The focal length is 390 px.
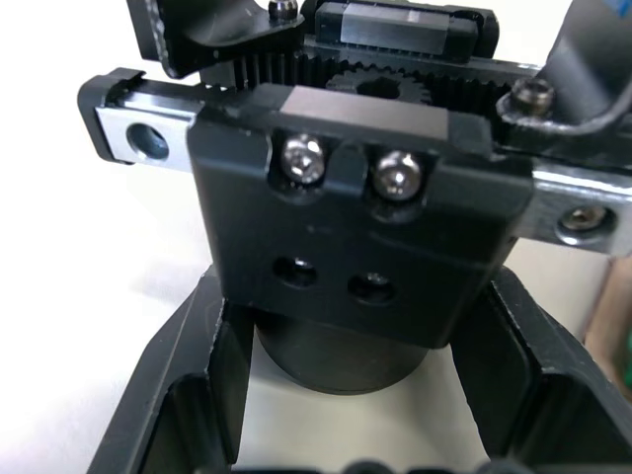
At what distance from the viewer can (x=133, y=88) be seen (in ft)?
0.201

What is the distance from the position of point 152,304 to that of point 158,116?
0.060 metres

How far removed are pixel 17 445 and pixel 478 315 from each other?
95 mm

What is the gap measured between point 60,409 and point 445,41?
0.106 metres

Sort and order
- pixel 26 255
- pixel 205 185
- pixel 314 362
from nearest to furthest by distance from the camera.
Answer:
1. pixel 205 185
2. pixel 314 362
3. pixel 26 255

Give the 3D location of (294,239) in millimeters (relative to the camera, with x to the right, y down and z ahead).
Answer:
(-3, 1, 53)

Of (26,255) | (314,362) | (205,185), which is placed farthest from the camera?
(26,255)

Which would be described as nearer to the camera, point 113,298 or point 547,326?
point 547,326

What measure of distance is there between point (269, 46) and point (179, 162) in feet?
0.079

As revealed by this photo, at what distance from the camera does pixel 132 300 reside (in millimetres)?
102

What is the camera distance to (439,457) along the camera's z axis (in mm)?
82

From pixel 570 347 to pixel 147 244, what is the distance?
4.17 inches

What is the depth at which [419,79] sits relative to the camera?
6.4 centimetres

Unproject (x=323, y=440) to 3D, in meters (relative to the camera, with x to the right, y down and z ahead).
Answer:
(0.001, 0.045, 0.084)

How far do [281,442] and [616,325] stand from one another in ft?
0.285

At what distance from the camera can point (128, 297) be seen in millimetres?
102

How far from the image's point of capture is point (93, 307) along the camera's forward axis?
3.95 inches

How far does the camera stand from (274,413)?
8.7cm

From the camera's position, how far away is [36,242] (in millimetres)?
114

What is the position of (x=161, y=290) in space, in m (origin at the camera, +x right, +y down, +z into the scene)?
(-0.042, 0.015, 0.104)

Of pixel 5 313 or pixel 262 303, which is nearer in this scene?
pixel 262 303

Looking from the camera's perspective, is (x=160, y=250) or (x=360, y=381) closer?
(x=360, y=381)

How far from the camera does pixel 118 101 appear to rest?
2.33 inches
